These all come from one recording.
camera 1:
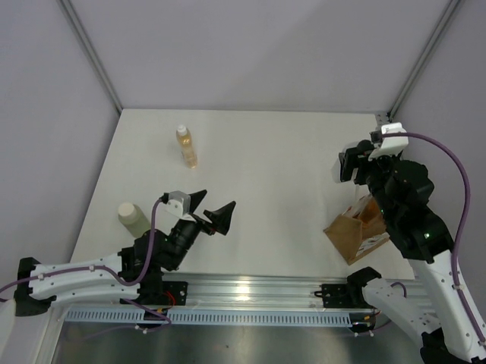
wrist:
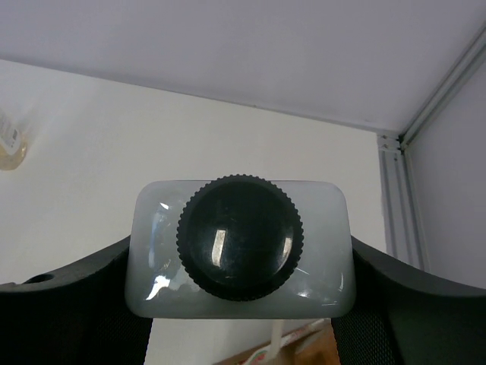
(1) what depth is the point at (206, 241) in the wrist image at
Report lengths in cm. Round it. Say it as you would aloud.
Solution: Eight centimetres
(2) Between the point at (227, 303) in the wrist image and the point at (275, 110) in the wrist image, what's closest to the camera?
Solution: The point at (227, 303) in the wrist image
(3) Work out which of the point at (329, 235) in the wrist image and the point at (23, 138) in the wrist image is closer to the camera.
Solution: The point at (329, 235) in the wrist image
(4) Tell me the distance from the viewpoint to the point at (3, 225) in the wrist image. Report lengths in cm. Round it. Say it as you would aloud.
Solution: Fifty-one centimetres
